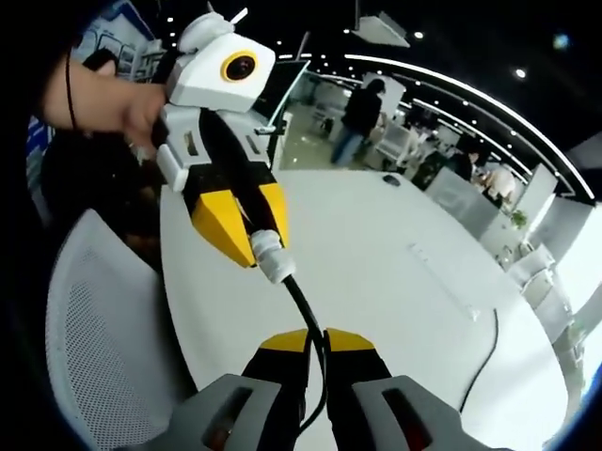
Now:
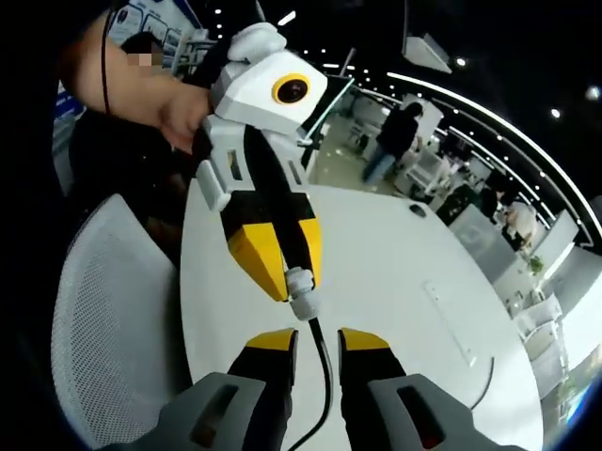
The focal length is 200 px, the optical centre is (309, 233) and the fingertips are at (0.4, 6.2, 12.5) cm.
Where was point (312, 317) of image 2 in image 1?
[285, 275]
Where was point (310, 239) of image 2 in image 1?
[273, 202]
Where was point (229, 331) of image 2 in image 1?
[222, 326]
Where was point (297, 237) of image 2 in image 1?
[258, 200]
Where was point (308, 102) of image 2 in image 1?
[258, 77]
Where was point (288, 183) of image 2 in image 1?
[245, 153]
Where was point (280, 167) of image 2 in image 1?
[237, 140]
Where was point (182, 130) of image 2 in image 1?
[143, 126]
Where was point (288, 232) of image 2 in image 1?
[248, 197]
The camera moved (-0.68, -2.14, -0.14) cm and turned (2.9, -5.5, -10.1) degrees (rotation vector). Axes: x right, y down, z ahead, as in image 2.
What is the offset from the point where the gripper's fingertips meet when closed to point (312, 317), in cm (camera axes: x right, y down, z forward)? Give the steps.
Match in image 1: (285, 275)
Lens distortion: too large to triangulate
Depth ≈ 11.4 cm
Right of the camera ≈ 0.1 cm
Down from the camera ≈ 5.1 cm
From the fingertips = (right, down, depth) - fingertips = (0.1, 5.1, 11.4) - (0.4, 6.2, 12.5) = (-0.3, -1.1, -1.1) cm
Between the fingers? maybe
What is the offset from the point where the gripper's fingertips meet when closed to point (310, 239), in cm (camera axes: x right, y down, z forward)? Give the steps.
Match in image 1: (273, 202)
Lens distortion: small
Without the rotation = (273, 202) rotated by (-2.9, 5.5, 10.1) degrees = (298, 208)
Shift in y = 208 - 239 = -31 px
Pixels from centre = 208 - 233 = -25 px
Depth = (focal length * move down - pixels from centre * move ahead) / shift = (200 * (-2.14) - (-25) * (-0.14)) / (-31) = (-428 - 3.5) / (-31) = -431.5 / (-31) = 13.9 cm
Right of the camera = (x - centre x) * depth / focal length = (310 - 309) * 13.9 / 200 = 0.1 cm
Down from the camera = (y - centre y) * depth / focal length = (239 - 233) * 13.9 / 200 = 0.4 cm
From the fingertips = (right, down, depth) - fingertips = (0.1, 0.4, 13.9) - (0.4, 6.2, 12.5) = (-0.3, -5.8, 1.4) cm
Between the fingers? no
